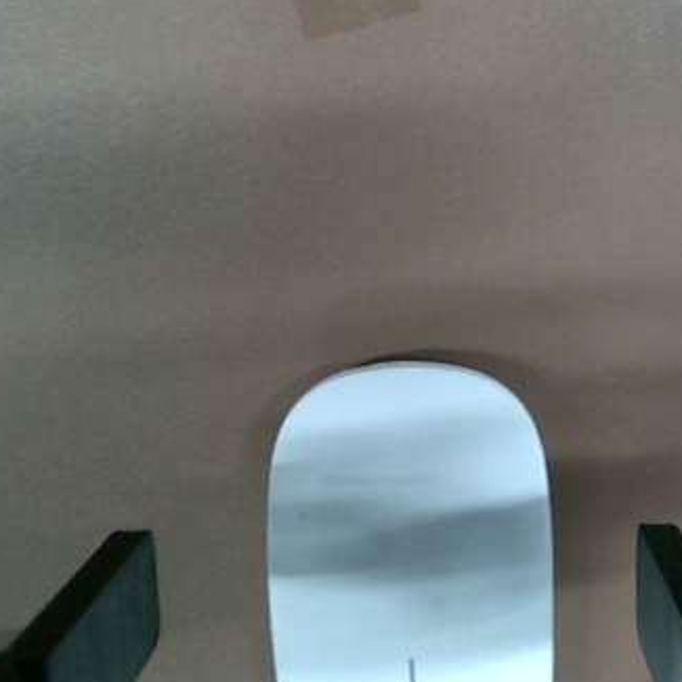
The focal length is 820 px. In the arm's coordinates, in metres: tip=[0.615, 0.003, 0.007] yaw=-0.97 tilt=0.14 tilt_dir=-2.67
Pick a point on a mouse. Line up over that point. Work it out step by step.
Mouse: pixel (408, 552)
Spot straight below the gripper: (401, 535)
Offset right in the picture ≈ 0.001 m
Offset up in the picture ≈ -0.003 m
Picture right, in the arm's axes = (cos(yaw), sin(yaw)) = (cos(-0.97), sin(-0.97)) = (0.565, -0.825)
Picture up, in the arm's axes = (-sin(yaw), cos(yaw)) = (0.825, 0.565)
Move = offset right * picture right + offset up * picture up = 0.001 * (0.565, -0.825) + (-0.003) * (0.825, 0.565) = (-0.002, -0.003) m
New position = tip + move = (0.615, 0.003) + (-0.002, -0.003) = (0.613, 0.000) m
Distance to move = sqrt((-0.002)^2 + (-0.003)^2) = 0.004 m
Lined up already (within 0.02 m)? 0.004 < 0.02, so yes
